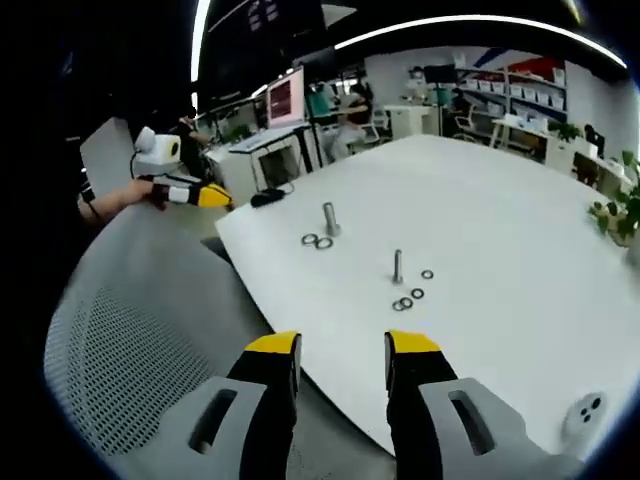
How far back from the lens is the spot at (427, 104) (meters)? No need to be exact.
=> I'd estimate 3.74 meters.
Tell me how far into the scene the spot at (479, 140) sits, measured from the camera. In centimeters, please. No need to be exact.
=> Looks like 346 centimeters.
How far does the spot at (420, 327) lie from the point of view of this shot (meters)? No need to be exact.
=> It's 0.24 meters away.
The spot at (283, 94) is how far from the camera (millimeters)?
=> It's 732 millimeters away.
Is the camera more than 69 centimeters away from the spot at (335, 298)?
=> no
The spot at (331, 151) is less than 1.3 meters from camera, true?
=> no
